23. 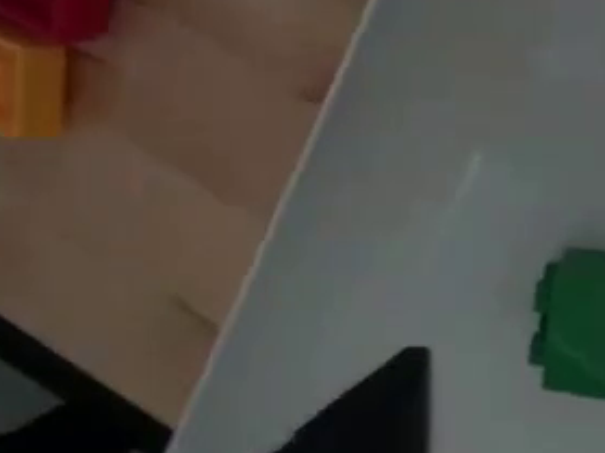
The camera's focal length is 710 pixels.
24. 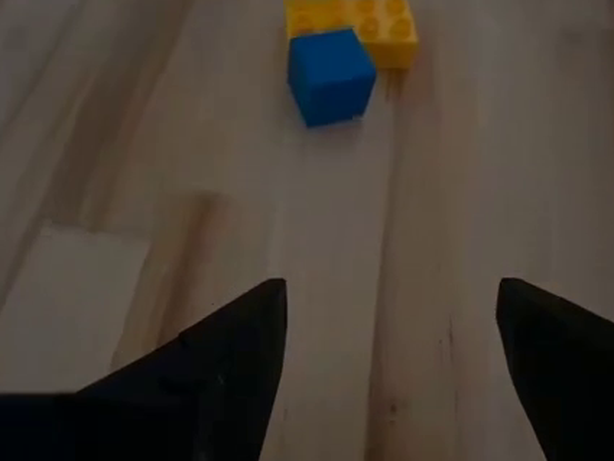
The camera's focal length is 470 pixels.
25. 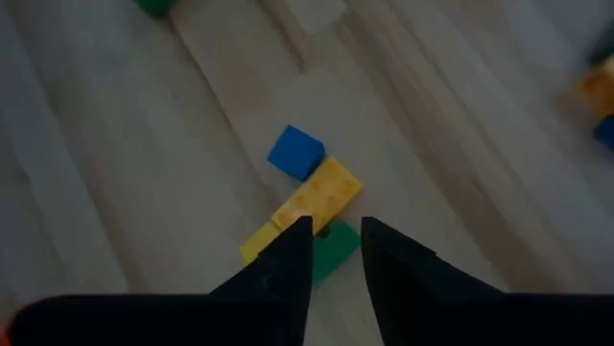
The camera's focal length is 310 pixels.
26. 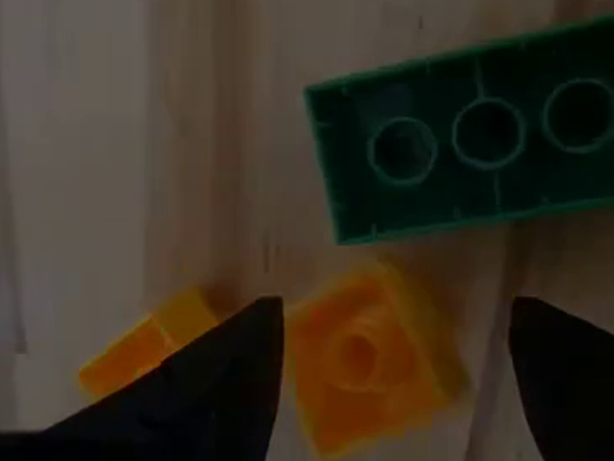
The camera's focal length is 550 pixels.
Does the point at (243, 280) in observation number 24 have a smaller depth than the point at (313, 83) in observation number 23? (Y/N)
Y
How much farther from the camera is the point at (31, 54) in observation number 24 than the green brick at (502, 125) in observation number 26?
130 mm
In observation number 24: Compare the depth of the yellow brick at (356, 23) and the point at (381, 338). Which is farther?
the yellow brick at (356, 23)
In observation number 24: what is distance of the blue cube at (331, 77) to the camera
approximately 196 mm
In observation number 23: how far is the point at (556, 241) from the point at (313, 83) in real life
approximately 91 mm
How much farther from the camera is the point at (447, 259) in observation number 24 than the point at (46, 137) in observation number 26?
43 mm
